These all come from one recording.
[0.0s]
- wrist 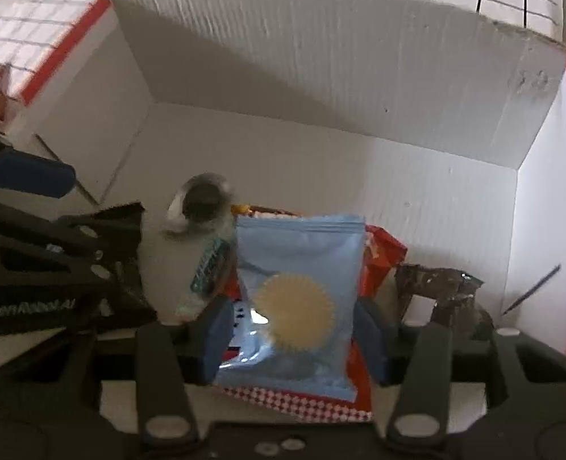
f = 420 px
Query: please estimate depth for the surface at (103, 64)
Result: 242mm.
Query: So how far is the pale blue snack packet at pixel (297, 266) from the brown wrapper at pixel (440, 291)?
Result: 79mm.
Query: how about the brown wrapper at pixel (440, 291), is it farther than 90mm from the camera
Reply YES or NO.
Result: YES.
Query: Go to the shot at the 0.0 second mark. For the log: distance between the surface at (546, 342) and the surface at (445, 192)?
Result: 132mm.
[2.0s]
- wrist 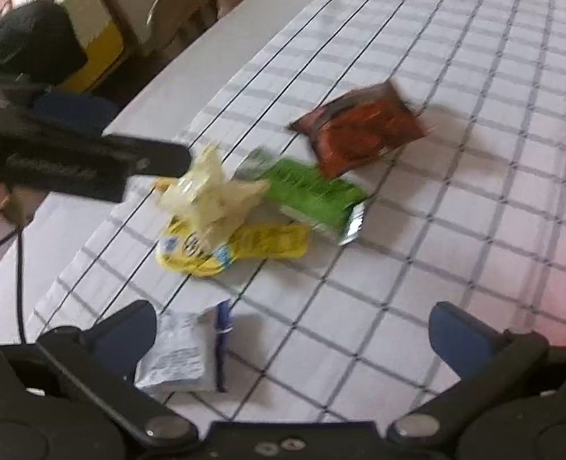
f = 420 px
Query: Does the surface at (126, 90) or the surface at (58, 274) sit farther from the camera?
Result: The surface at (126, 90).
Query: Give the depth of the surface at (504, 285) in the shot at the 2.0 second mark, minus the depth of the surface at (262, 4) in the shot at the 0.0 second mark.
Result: 48mm.
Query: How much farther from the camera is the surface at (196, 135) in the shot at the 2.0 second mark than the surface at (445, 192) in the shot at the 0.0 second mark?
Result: 166mm.
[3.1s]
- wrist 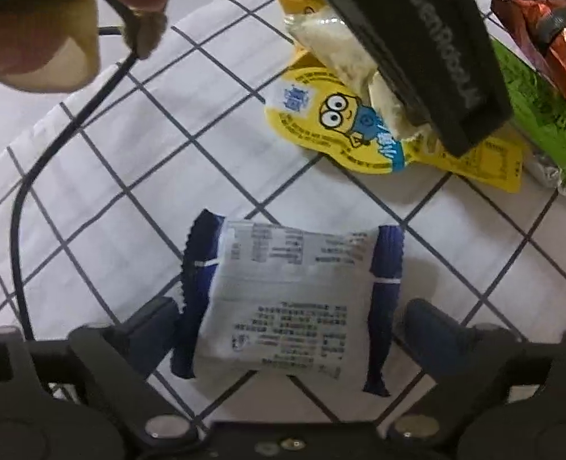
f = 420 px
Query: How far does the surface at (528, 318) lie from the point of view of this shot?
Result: 158mm.
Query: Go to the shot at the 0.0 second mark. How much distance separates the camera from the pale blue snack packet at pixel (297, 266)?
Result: 145mm.
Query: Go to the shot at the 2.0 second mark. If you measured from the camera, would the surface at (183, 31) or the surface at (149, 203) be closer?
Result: The surface at (149, 203).
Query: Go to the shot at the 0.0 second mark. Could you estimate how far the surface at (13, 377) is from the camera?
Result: 67mm.
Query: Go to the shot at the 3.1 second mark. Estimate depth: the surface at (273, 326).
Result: 141mm.
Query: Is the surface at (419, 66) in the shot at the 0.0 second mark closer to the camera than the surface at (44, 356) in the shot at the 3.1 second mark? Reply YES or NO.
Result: NO.
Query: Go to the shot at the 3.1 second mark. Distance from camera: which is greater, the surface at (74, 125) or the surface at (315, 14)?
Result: The surface at (74, 125).
